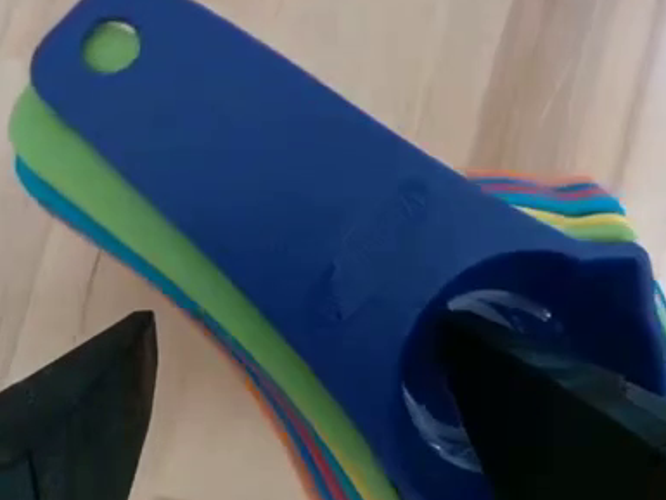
Query: Distance from camera to the spot at x=371, y=307: does it exceed 4 cm? True or false?
Result: true
Query: Could you estimate how far the spot at x=464, y=250 is from the camera (centimeters)? No need to be exact.
Result: 9 cm
Query: What is the distance between the camera and the spot at x=547, y=173 (centimeters)? No need to be exact.
Result: 18 cm
Query: Quick one: depth of the spot at x=478, y=269 (centimeters)? No need to be exact.
Result: 10 cm
Query: From this vantage point, how far off is the spot at x=381, y=338 (centimeters)? No need to be exact.
Result: 9 cm
Query: Distance from the spot at x=464, y=250 to the spot at x=381, y=338 (centimeters)? No need to be exact.
Result: 2 cm
Query: How far is the spot at x=371, y=307 located from the spot at x=478, y=269 (centimeters)? No need to be exact.
Result: 2 cm
Query: What's the depth to the spot at x=618, y=118 (centimeters)? No need to be exact.
Result: 19 cm
